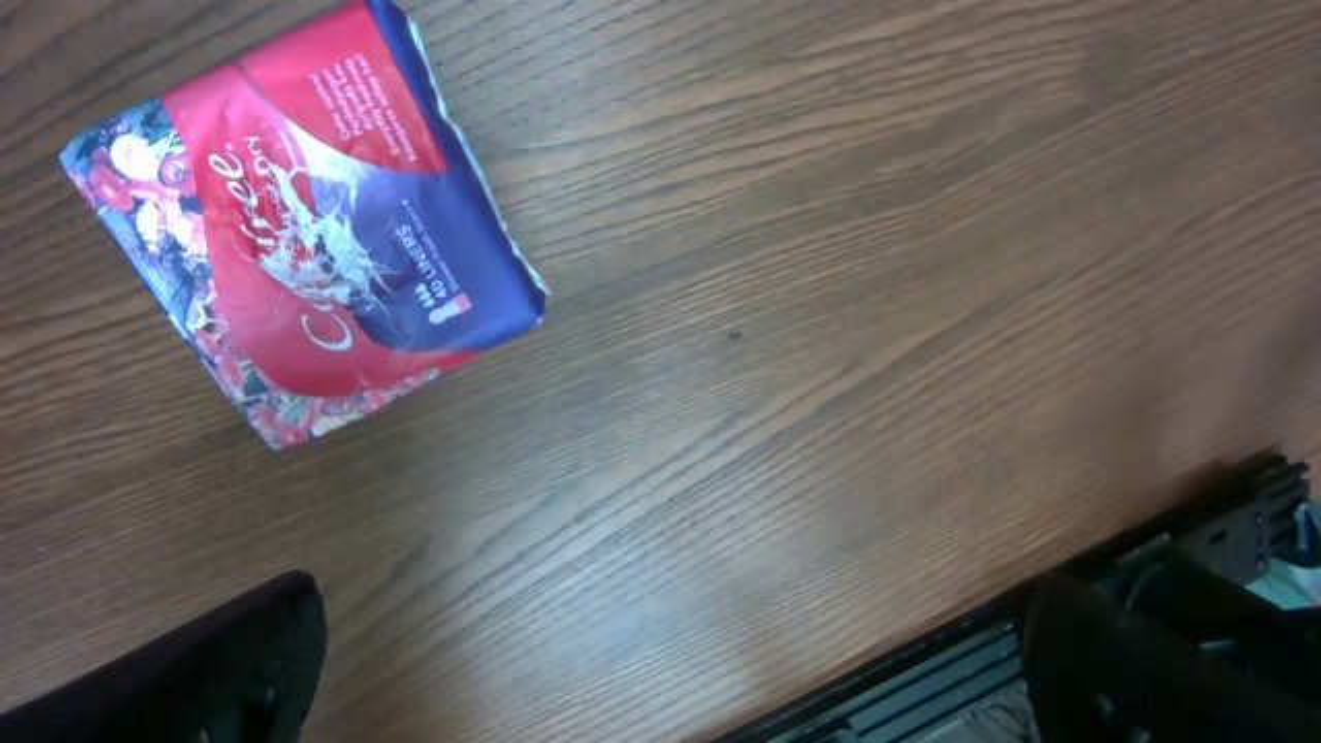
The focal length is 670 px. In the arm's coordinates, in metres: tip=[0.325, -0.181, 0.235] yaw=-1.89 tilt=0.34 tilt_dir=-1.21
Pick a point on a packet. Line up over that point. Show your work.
Packet: at (285, 192)
Going straight down, the gripper lands at: (526, 323)
Gap right in the image ~ -0.085 m
Gap up in the image ~ 0.058 m
Image right, in the arm's axes = (cos(yaw), sin(yaw)) = (cos(-1.89), sin(-1.89)) = (-0.314, -0.949)
Image up, in the arm's axes = (-sin(yaw), cos(yaw)) = (0.949, -0.314)
Move = gap right * image right + gap up * image up = -0.085 * (-0.314, -0.949) + 0.058 * (0.949, -0.314) = (0.082, 0.062) m
New position = tip + move = (0.325, -0.181) + (0.082, 0.062) = (0.407, -0.119) m
Distance to move = sqrt(0.082**2 + 0.062**2) = 0.103 m
Lined up before moving (within 0.02 m)? 0.103 >= 0.02, so no
